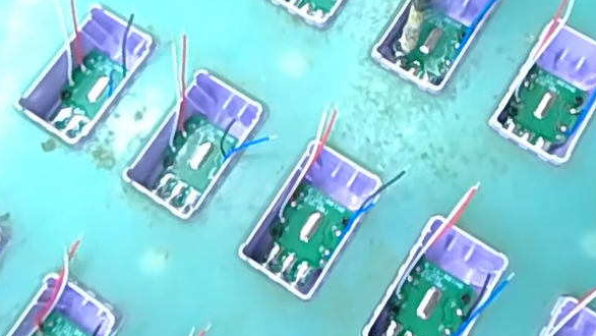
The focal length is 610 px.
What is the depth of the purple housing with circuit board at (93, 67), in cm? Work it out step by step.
Opposite edges: (128, 22), (45, 130)
True size: about 3.4 cm
Size in the image = sqrt((128 - 45)^2 + (130 - 22)^2) = 136 px
Distance from the camera = focal length * true size / size in the image = 610 * 3.4 / 136 = 15.2 cm
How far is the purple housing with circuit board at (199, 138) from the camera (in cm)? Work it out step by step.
Opposite edges: (237, 89), (154, 202)
True size: about 3.3 cm
Size in the image = sqrt((237 - 154)^2 + (202 - 89)^2) = 140 px
Distance from the camera = focal length * true size / size in the image = 610 * 3.3 / 140 = 14.4 cm
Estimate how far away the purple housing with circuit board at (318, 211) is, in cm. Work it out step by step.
Opposite edges: (351, 159), (272, 280)
True size: about 3.3 cm
Size in the image = sqrt((351 - 272)^2 + (280 - 159)^2) = 145 px
Distance from the camera = focal length * true size / size in the image = 610 * 3.3 / 145 = 13.9 cm
